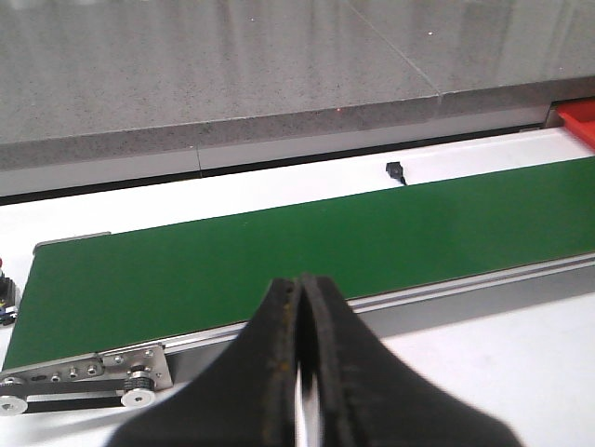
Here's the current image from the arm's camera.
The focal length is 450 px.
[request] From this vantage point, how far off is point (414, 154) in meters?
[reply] 0.73 meters
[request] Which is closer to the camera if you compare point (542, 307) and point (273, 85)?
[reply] point (542, 307)
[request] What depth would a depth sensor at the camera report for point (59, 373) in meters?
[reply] 0.38 meters
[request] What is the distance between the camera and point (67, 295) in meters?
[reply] 0.43 meters
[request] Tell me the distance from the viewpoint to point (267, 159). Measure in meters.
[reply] 0.71 meters
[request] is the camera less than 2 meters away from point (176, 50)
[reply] yes
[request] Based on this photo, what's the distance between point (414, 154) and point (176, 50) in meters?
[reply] 0.47 meters
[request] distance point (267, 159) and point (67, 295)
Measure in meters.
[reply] 0.36 meters
